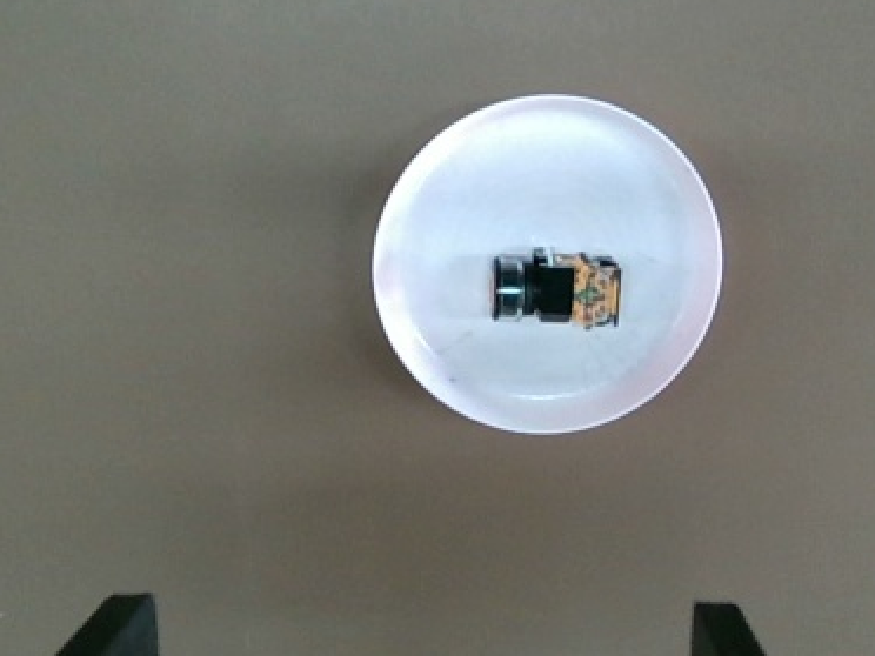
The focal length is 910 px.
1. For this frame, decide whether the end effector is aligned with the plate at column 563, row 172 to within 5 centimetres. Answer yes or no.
No.
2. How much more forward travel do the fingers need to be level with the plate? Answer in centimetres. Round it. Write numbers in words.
Thirty-three centimetres.
